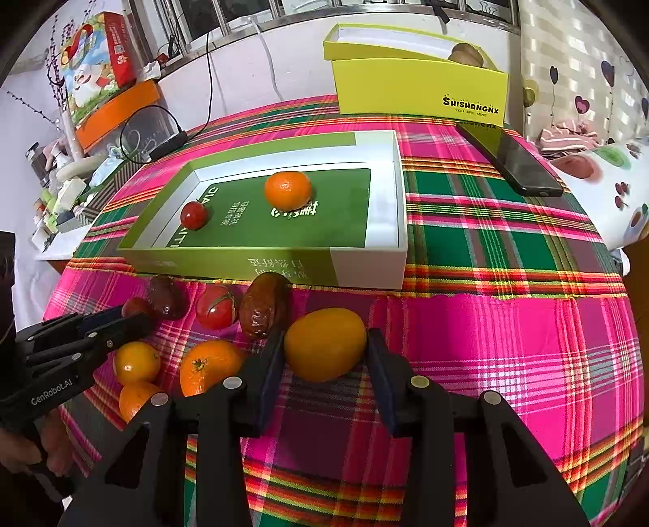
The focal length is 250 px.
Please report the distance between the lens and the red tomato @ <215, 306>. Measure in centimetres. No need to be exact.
Roughly 14cm.
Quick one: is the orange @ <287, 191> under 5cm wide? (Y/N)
Y
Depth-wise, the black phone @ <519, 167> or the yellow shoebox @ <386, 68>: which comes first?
The black phone is closer to the camera.
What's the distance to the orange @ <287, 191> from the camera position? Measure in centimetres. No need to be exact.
18cm from the camera.
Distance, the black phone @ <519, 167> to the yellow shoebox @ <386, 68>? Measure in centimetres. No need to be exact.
It comes to 23cm.
